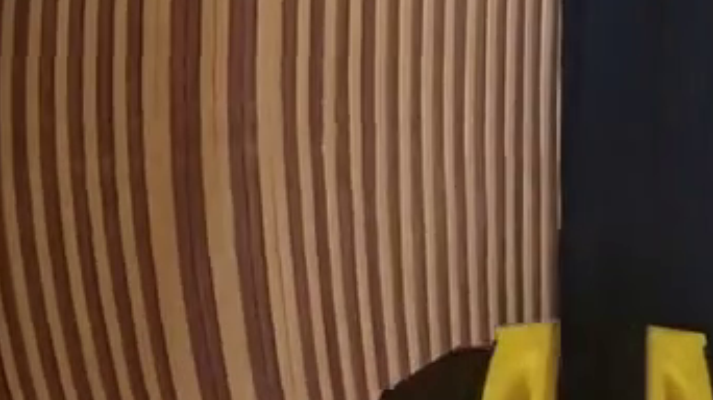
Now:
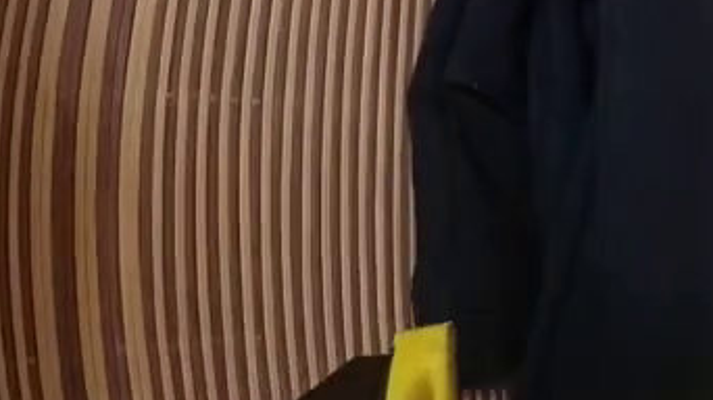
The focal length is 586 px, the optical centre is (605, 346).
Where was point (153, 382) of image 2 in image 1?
[288, 191]
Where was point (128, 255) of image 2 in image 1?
[269, 35]
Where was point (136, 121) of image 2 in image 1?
out of view
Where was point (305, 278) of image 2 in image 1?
[470, 81]
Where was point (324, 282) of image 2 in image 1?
[489, 89]
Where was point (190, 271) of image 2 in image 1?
[343, 60]
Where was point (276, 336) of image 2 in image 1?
[435, 145]
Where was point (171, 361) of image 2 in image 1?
[313, 167]
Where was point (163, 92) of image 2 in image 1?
out of view
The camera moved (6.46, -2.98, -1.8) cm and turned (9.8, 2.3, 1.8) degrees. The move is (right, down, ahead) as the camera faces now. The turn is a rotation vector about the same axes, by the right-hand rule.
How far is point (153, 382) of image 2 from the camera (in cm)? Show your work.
Same point in image 1: (288, 191)
Lens distortion: too large to triangulate
Depth by eye: about 18.1 cm
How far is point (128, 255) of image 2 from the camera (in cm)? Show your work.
Same point in image 1: (269, 35)
Lens distortion: too large to triangulate
Depth by eye: about 16.7 cm
